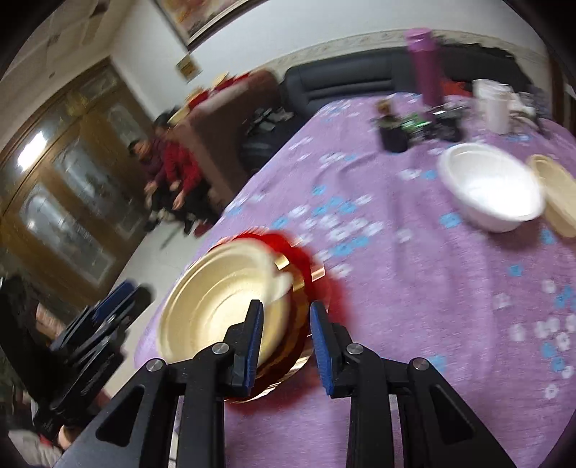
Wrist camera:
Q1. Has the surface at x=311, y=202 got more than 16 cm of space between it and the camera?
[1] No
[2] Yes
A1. [2]

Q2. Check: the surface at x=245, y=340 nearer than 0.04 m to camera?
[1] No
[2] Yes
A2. [1]

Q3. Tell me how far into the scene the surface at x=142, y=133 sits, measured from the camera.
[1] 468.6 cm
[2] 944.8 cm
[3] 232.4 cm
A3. [3]

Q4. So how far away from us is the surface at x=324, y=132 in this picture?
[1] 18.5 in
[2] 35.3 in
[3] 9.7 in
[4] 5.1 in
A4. [1]

